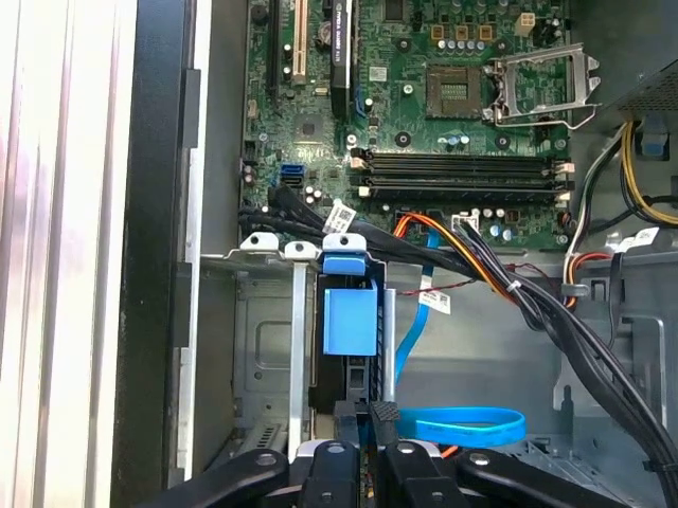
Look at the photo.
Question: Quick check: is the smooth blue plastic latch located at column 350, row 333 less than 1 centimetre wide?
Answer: nope

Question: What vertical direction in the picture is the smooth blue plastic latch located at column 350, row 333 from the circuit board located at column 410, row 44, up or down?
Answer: down

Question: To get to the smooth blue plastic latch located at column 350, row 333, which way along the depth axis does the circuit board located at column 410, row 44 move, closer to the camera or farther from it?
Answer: closer

